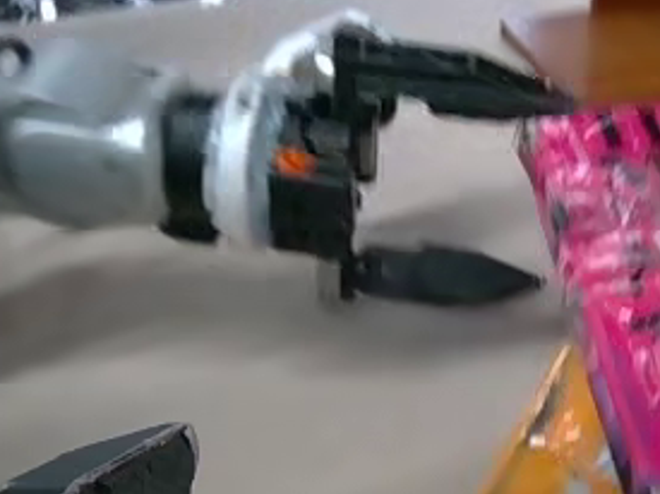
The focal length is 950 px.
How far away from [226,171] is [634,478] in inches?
6.87

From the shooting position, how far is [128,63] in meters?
0.38

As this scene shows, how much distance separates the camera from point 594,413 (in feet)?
0.94

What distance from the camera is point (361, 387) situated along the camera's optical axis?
34.5 cm

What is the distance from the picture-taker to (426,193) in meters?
0.45

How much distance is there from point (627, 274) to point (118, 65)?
20.5 centimetres

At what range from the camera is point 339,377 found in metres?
0.35

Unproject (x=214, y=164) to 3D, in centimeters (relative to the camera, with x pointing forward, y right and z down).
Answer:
(33.9, -3.9, -2.8)

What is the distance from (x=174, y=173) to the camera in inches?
13.78

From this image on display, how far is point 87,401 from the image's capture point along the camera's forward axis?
35.5cm

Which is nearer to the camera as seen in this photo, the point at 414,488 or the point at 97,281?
the point at 414,488

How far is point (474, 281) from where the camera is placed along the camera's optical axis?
14.46 inches

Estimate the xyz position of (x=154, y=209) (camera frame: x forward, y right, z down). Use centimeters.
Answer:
(35.8, -6.3, -1.3)

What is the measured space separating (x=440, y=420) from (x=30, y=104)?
0.598ft

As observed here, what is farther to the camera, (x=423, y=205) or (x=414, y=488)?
(x=423, y=205)

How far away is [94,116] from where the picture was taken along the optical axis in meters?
0.35

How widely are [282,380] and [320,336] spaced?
2.7 cm

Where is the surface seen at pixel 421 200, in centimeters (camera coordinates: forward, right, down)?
(44.5, 4.3, -2.1)

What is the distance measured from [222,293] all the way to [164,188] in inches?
2.61

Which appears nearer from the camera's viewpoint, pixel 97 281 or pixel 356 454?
pixel 356 454

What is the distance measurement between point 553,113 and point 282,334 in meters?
0.13
